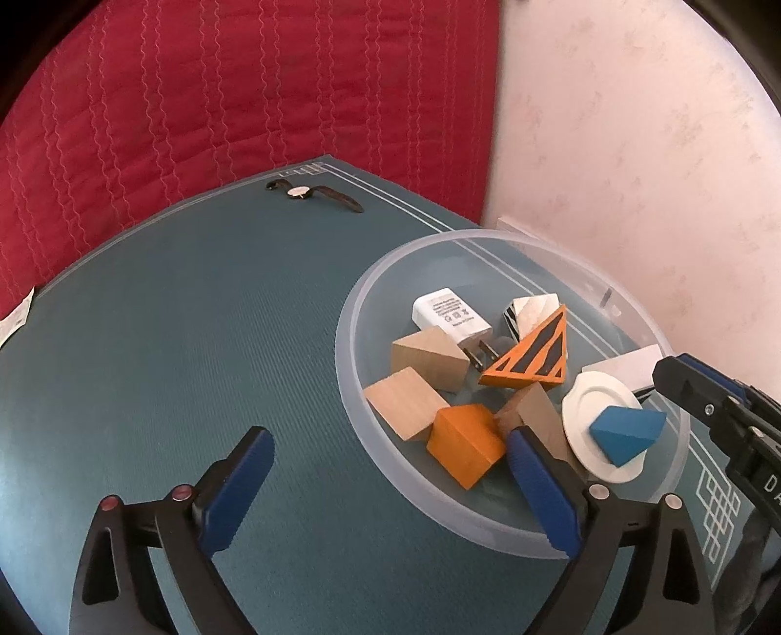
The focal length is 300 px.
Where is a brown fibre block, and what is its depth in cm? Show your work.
Location: (402, 397)
Edges: (384, 378), (429, 425)
Size in pixels = √((429 − 384)² + (425 − 378)²) = 65 px
Physical size ≈ 2.8 cm
Depth = focal length × physical size / size in pixels = 300 × 2.8 / 65 = 12.9 cm
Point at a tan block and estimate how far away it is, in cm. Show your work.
Location: (427, 351)
Edges: (395, 341), (467, 369)
Size in pixels = √((467 − 395)² + (369 − 341)²) = 77 px
Physical size ≈ 3.8 cm
Depth = focal length × physical size / size in pixels = 300 × 3.8 / 77 = 14.8 cm
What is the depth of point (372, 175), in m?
0.401
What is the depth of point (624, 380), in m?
0.143
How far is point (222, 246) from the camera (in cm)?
26.7
